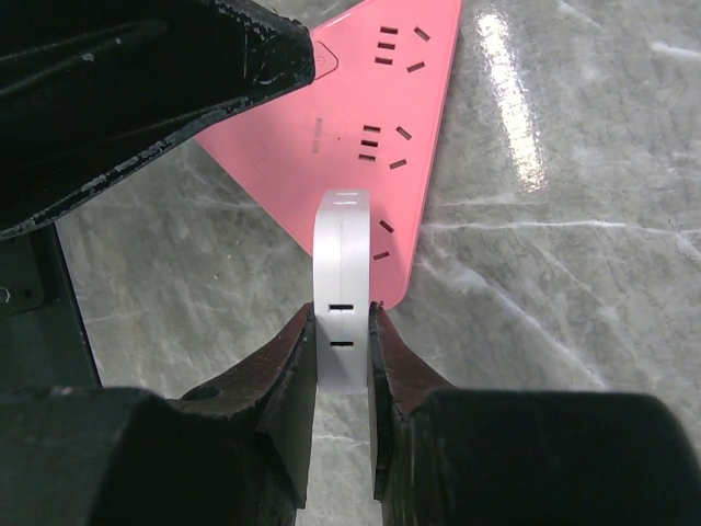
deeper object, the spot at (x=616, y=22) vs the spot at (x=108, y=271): The spot at (x=108, y=271)
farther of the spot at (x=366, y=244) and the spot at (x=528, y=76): The spot at (x=528, y=76)
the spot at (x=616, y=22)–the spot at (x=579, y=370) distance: 160 millimetres
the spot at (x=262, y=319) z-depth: 257 millimetres
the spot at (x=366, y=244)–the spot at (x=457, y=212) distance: 107 millimetres
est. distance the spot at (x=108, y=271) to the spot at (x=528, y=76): 279 millimetres
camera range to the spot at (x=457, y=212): 217 millimetres
